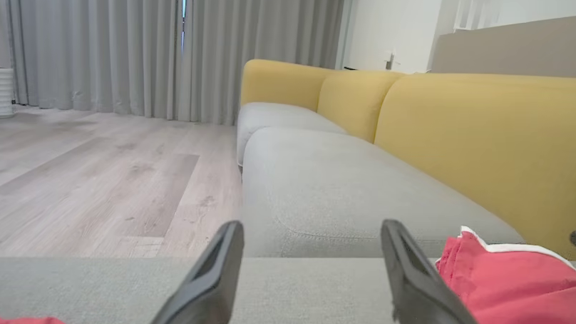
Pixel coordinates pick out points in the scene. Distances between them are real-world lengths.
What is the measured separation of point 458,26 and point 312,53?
1.964 metres

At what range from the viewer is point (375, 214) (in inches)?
25.89

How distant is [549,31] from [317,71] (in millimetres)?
1798

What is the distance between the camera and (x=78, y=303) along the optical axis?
29.7 cm

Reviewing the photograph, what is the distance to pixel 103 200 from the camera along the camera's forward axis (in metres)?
1.454

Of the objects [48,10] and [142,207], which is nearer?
[142,207]

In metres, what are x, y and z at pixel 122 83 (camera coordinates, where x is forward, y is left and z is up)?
(3.447, 1.532, 0.718)

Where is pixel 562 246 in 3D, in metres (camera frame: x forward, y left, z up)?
(0.666, -0.572, -0.173)

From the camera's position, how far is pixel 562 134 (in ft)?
2.332

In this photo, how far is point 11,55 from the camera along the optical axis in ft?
10.643

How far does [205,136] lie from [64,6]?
1720 mm

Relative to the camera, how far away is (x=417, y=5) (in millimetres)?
2057

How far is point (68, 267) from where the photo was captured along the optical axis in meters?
0.361

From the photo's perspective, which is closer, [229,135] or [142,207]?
[142,207]

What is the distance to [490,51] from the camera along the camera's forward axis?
143.6cm

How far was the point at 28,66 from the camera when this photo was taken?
328.3 cm

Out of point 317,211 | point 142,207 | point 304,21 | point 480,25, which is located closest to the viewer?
point 317,211

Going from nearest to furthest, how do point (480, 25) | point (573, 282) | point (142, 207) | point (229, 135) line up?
point (573, 282) → point (142, 207) → point (480, 25) → point (229, 135)

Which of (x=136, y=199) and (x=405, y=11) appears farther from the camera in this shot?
(x=405, y=11)

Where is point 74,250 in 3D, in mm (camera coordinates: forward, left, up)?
(1061, 645, -270)

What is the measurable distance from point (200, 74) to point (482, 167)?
10.055 feet

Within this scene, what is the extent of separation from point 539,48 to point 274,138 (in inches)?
38.56

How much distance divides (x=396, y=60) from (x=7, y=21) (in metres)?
3.253
